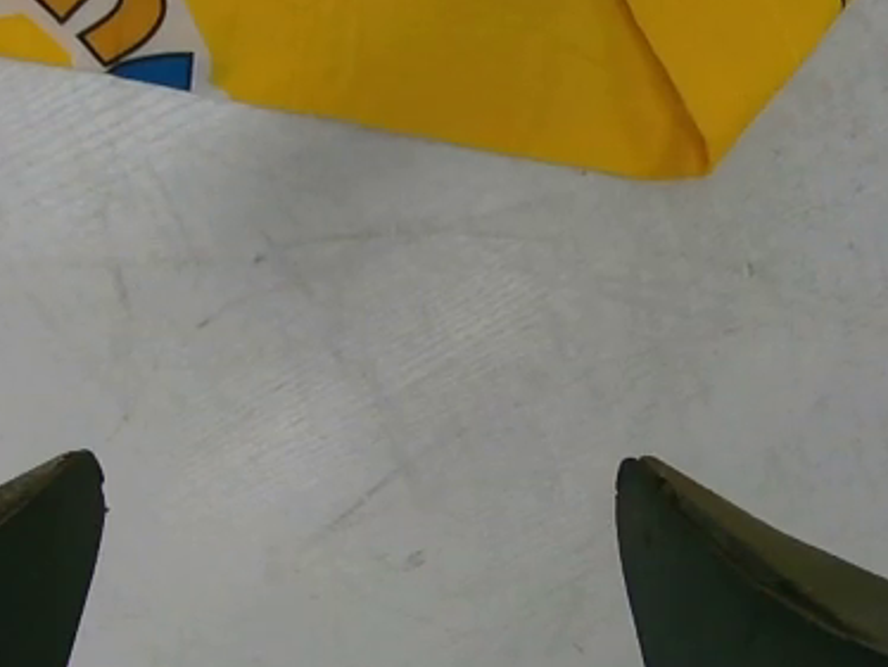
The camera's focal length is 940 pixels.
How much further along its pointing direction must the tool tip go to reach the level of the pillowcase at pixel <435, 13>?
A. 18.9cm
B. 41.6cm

A. 18.9cm

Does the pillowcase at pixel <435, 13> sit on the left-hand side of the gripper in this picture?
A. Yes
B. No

B. No

